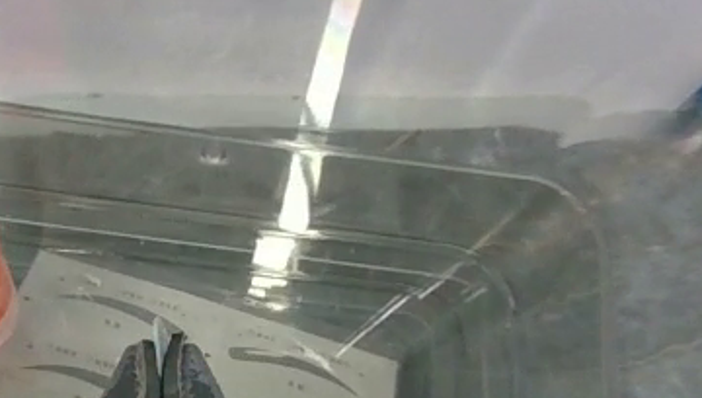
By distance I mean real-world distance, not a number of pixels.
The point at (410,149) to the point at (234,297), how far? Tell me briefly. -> Straight line: 162 mm.
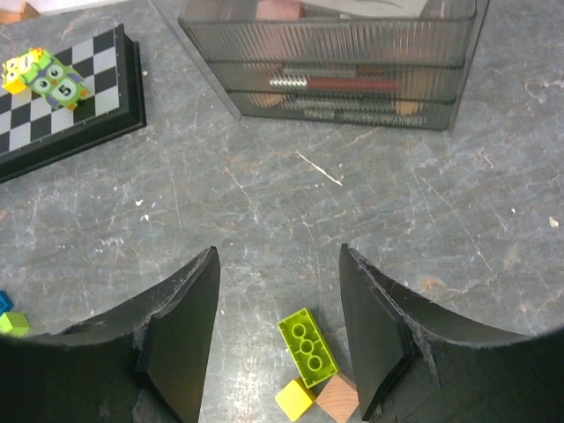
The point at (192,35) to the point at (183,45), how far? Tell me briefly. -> Straight line: 14 mm.
